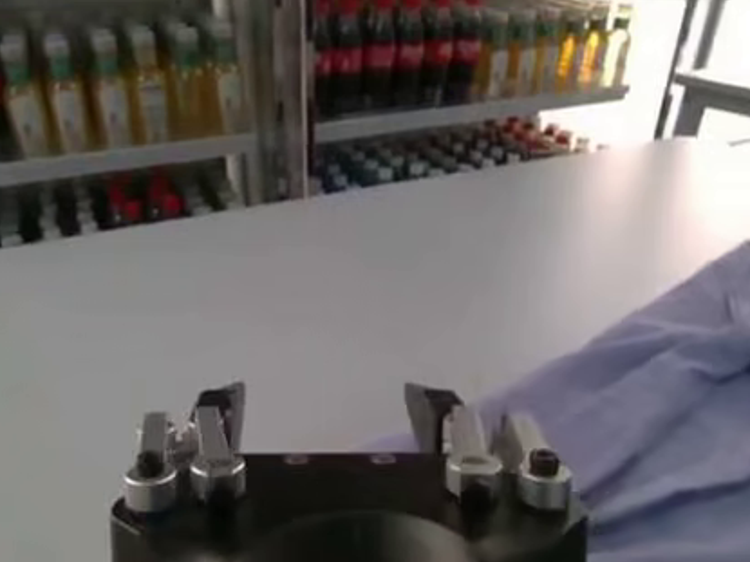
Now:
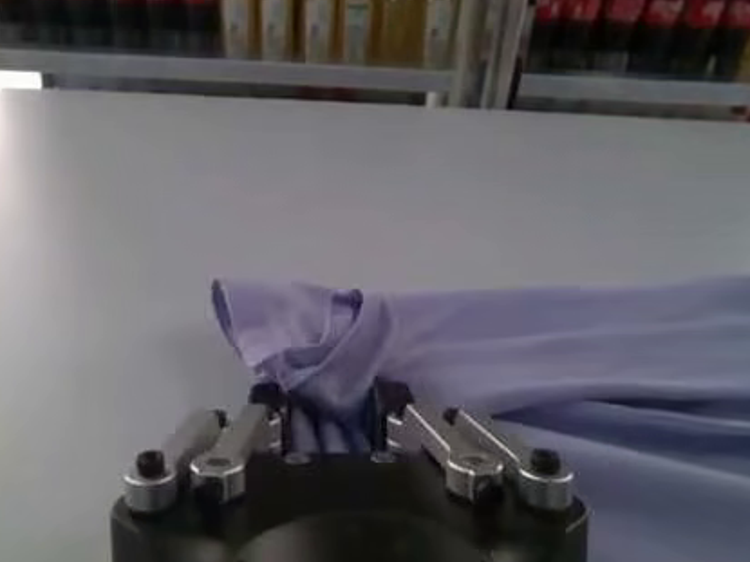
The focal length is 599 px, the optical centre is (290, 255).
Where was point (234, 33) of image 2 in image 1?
[28, 133]
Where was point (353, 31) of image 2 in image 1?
[152, 112]
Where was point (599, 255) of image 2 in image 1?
[465, 345]
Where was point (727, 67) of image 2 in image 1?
[464, 92]
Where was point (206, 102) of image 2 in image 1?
[55, 250]
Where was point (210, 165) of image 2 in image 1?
[101, 337]
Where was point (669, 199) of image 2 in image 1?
[488, 266]
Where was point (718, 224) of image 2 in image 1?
[529, 284]
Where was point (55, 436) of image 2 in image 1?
out of view
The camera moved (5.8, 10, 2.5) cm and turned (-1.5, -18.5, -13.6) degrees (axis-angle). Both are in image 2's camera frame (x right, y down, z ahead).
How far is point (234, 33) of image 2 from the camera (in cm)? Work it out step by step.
Same point in image 1: (28, 133)
Lens distortion: small
Corrected for the turn = (28, 133) rotated by (1.5, 18.5, 13.6) degrees = (268, 94)
Disparity in y = 94 − 33 = 61 px
Pixels from centre = 94 − 255 = -161 px
Depth = (focal length × move down − pixels from centre × move ahead) / disparity = (599 × 10 − (-161) × 2.5) / 61 = (5990 − (-402.5)) / 61 = 6392.5 / 61 = 104.8 cm
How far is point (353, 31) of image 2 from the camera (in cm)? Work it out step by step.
Same point in image 1: (152, 112)
Lens distortion: small
Corrected for the turn = (152, 112) rotated by (1.5, 18.5, 13.6) degrees = (385, 92)
Disparity in y = 92 − 31 = 61 px
Pixels from centre = 92 − 255 = -163 px
Depth = (focal length × move down − pixels from centre × move ahead) / disparity = (599 × 10 − (-163) × 2.5) / 61 = (5990 − (-407.5)) / 61 = 6397.5 / 61 = 104.9 cm
